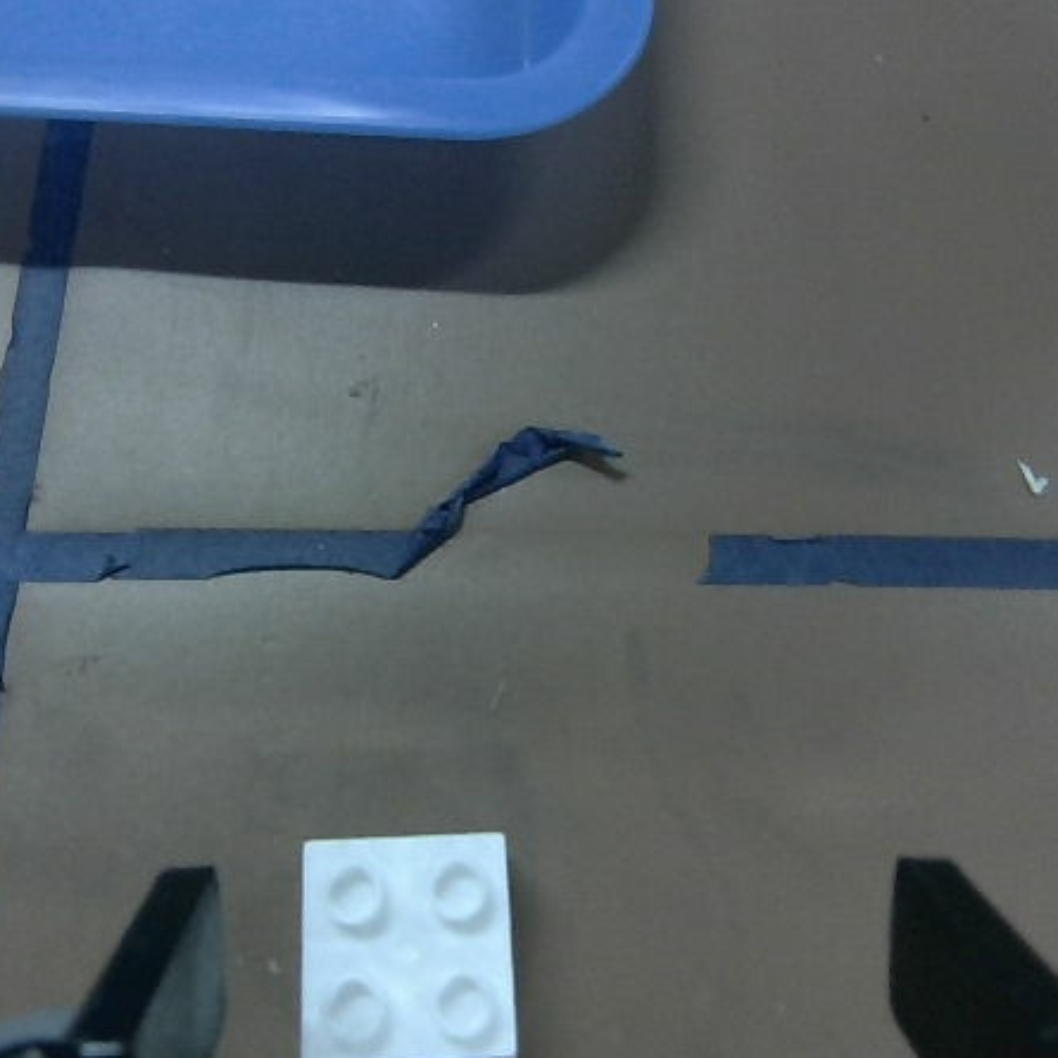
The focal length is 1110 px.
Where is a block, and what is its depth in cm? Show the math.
Location: (407, 980)
Edges: (303, 948), (509, 948)
Apparent size = 509 - 303 = 206 px
Actual size ~ 3.2 cm
Depth = focal length * actual size / apparent size = 1110 * 3.2 / 206 = 17.2 cm
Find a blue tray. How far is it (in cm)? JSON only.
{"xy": [460, 29], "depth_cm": 25.8}
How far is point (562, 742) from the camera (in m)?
0.20
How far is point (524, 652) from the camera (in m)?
0.21
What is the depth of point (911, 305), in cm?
23.5
